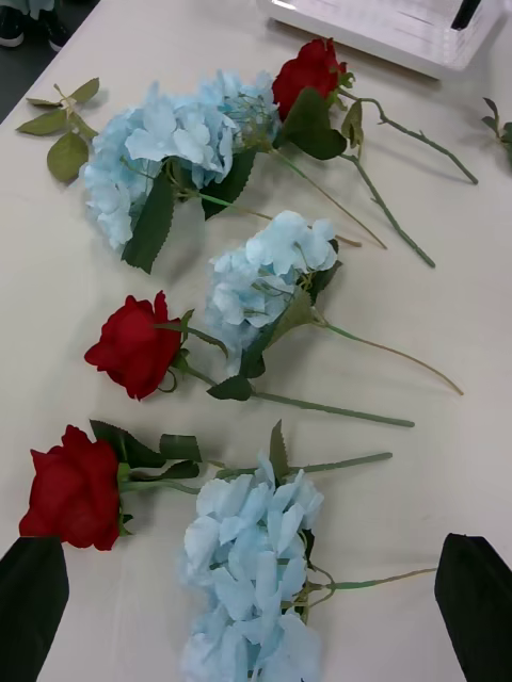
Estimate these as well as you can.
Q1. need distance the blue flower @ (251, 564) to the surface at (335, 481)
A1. 6.0in.

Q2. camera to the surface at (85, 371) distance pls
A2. 14.9in.

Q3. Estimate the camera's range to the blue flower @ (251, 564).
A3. 9.8in.

